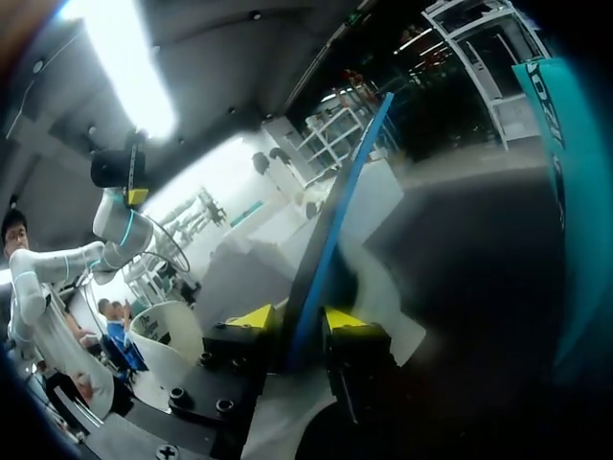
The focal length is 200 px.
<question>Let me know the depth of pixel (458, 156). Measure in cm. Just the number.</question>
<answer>199.6</answer>
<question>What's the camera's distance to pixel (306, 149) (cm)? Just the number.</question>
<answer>486.9</answer>
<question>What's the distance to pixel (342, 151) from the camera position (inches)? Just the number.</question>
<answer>159.2</answer>
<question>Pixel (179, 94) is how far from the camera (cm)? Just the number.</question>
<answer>243.0</answer>
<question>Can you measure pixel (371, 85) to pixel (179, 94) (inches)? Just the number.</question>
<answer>134.2</answer>
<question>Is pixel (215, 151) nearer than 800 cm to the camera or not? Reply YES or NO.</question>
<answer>YES</answer>
